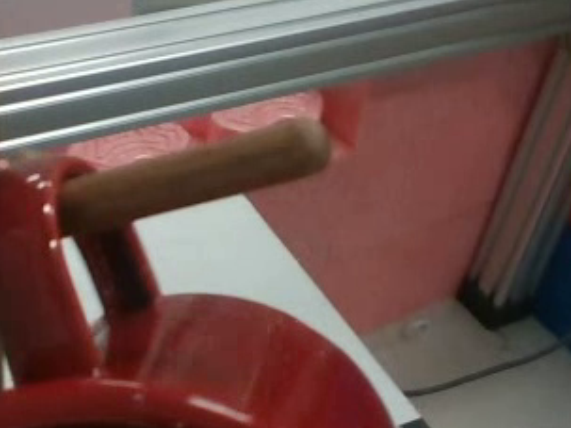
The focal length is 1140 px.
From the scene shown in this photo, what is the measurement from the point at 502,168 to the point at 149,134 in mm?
487

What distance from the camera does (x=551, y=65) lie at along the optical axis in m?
1.270

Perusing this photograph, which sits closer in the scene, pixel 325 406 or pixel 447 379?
pixel 325 406

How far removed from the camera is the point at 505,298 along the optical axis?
145.2 centimetres

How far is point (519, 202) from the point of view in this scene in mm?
1375

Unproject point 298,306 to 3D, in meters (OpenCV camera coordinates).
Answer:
(0.007, 0.048, 0.587)

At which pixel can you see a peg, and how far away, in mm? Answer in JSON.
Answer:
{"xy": [198, 168], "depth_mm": 171}

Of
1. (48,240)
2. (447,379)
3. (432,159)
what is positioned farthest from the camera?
(447,379)

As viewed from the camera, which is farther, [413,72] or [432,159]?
[432,159]

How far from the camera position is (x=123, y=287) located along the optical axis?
0.731ft

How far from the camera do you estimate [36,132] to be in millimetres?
794

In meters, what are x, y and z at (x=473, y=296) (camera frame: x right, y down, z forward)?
(0.244, 0.108, 1.486)

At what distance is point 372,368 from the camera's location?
562 mm

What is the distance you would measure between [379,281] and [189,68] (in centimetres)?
58.6

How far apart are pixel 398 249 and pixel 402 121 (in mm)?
215

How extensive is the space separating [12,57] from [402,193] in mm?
586

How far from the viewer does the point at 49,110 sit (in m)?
0.785

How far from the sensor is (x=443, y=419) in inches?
52.90
